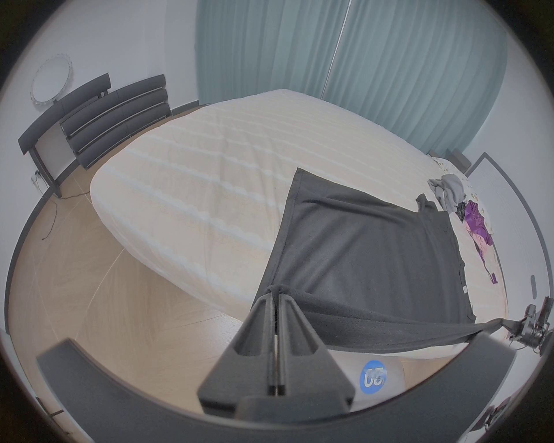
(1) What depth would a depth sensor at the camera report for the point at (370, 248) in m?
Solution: around 0.237 m
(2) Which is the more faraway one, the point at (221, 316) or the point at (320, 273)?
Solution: the point at (221, 316)
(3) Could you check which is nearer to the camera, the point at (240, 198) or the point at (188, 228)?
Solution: the point at (188, 228)
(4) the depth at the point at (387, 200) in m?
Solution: around 0.338 m
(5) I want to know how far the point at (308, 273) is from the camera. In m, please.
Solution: around 0.197 m
